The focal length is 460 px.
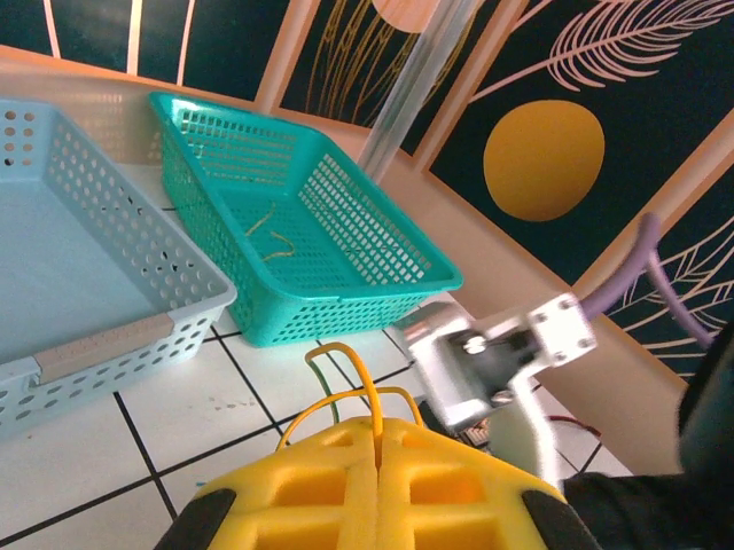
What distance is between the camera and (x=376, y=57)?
2.319 ft

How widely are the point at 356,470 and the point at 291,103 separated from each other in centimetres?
66.9

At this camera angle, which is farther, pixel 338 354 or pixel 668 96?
pixel 668 96

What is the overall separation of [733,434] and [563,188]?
576 mm

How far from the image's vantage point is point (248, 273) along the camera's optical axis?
0.375 m

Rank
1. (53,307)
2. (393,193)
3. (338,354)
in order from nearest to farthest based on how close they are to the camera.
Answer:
(53,307) → (338,354) → (393,193)

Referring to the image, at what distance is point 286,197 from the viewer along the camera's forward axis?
0.682 meters

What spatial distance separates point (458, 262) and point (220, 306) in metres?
0.512

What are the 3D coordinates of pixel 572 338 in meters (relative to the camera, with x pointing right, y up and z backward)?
(0.065, -0.019, -0.142)

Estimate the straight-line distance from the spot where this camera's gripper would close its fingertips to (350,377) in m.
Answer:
0.370

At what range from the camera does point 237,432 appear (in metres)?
0.351

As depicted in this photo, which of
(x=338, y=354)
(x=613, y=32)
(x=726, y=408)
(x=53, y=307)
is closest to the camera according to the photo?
(x=726, y=408)

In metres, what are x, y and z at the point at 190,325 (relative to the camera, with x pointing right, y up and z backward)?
(-0.129, -0.036, -0.337)

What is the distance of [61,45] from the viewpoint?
0.444 m

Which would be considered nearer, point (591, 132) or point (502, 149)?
point (591, 132)

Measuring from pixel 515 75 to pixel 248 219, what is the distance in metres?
0.451

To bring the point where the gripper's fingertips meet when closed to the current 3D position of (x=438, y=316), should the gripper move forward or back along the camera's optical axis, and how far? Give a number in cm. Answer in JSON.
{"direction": "forward", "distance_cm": 5.9}

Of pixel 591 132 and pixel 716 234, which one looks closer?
pixel 716 234

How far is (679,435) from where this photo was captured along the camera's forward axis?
0.158 metres

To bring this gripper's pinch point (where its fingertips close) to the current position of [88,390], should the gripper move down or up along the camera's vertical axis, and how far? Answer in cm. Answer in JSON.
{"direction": "down", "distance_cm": 4.1}

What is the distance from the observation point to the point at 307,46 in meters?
0.617

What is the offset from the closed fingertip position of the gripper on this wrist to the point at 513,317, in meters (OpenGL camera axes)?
(0.046, 0.021, -0.052)

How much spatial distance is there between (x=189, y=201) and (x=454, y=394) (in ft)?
1.331

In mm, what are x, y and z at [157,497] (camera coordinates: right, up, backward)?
(-133, -141, -288)

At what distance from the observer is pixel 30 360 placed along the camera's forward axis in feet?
0.759

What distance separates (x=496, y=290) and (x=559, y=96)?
300 mm

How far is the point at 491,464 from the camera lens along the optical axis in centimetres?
7.2
